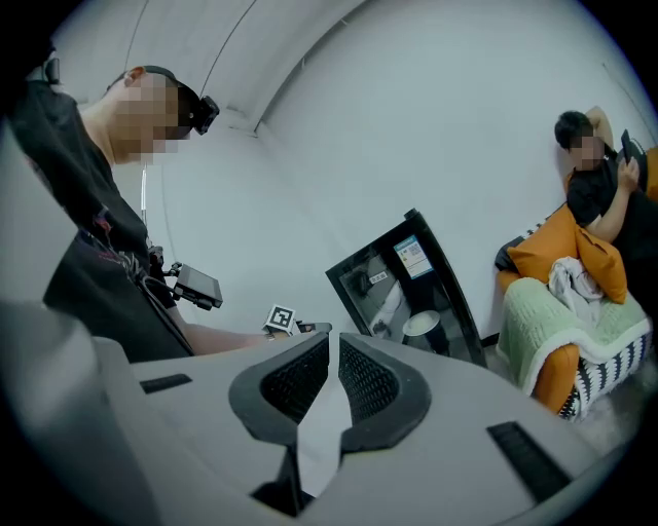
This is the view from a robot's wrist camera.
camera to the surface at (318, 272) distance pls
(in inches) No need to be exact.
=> 40 in
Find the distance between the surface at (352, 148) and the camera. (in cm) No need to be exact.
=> 93 cm
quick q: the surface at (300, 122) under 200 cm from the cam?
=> yes
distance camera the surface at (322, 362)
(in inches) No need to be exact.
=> 4 in
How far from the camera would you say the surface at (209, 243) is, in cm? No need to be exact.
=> 67 cm
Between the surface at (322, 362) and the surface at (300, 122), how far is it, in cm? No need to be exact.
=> 163 cm
